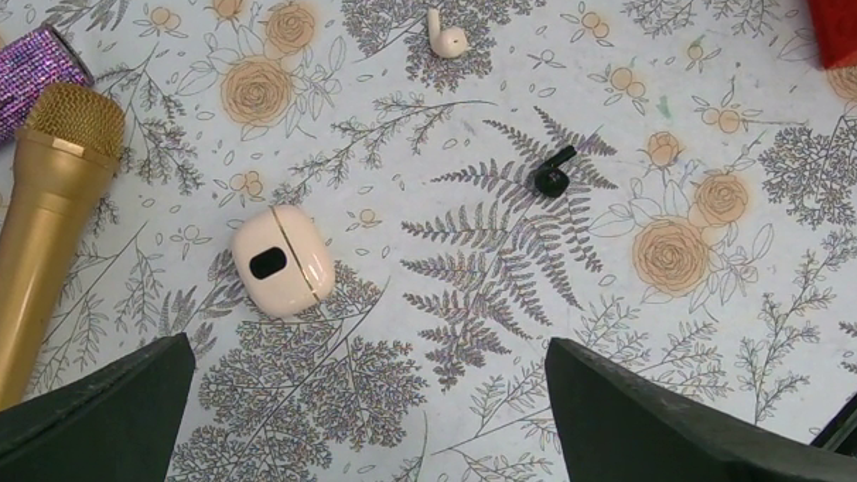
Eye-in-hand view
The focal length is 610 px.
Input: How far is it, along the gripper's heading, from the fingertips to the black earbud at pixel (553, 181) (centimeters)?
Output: 15.6 centimeters in the pointing direction.
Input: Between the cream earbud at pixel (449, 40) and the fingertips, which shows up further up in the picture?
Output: In the picture, the cream earbud at pixel (449, 40) appears further up.
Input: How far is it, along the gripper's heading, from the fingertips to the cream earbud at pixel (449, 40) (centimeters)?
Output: 21.9 centimeters in the pointing direction.
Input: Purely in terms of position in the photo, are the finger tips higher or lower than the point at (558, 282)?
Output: The finger tips are lower in the photo.
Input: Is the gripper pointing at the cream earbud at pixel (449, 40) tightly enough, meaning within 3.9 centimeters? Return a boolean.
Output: false
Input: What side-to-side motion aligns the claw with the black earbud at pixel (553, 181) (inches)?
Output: 3.7 inches right or so.
